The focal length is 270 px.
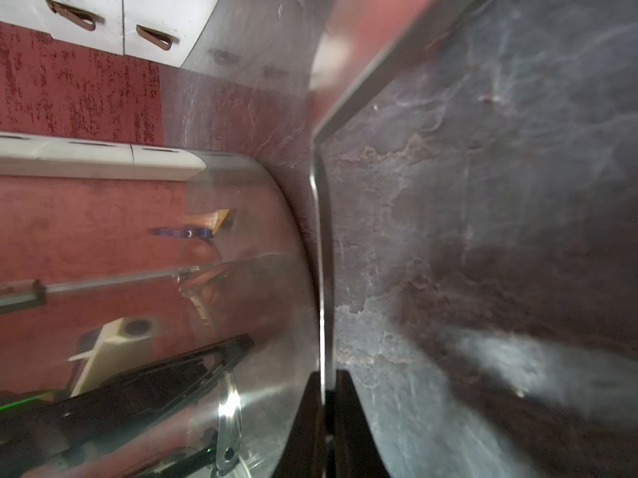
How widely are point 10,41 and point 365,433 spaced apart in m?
0.946

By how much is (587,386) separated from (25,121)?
927 millimetres

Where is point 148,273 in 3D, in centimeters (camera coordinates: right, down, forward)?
(-7.2, 1.3, 11.6)

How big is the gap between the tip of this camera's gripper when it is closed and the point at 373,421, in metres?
0.048

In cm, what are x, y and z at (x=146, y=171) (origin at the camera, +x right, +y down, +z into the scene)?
(-8.7, -3.2, 13.7)

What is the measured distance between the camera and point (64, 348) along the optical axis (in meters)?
0.095

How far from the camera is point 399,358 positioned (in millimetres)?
110

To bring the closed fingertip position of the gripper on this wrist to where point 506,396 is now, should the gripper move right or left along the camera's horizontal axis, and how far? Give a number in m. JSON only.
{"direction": "right", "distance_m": 0.052}

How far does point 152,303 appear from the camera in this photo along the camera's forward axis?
0.113 metres

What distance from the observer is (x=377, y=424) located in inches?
4.88

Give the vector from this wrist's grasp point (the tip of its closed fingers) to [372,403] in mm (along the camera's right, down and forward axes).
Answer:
(22, 22, 29)

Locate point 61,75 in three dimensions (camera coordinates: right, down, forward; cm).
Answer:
(-59.0, -35.1, 62.5)

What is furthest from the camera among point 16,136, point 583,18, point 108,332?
point 16,136

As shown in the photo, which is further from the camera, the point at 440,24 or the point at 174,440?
the point at 174,440

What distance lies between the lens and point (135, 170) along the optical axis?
5.31 inches

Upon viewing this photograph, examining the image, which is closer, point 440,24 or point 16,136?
point 440,24

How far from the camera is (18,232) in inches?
3.97

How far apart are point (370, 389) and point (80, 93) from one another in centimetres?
87.4

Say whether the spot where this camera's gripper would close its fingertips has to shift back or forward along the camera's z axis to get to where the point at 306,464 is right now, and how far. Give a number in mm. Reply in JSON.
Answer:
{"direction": "back", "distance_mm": 37}

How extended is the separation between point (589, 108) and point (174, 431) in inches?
6.47

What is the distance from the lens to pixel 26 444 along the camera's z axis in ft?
0.284

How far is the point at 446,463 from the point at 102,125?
88.1 centimetres

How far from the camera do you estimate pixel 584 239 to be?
0.199 feet

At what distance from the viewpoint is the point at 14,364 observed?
0.288 ft

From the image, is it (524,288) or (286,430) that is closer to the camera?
(524,288)

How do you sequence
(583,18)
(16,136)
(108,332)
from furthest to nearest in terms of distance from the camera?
(16,136)
(108,332)
(583,18)

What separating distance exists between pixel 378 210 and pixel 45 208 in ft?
0.437
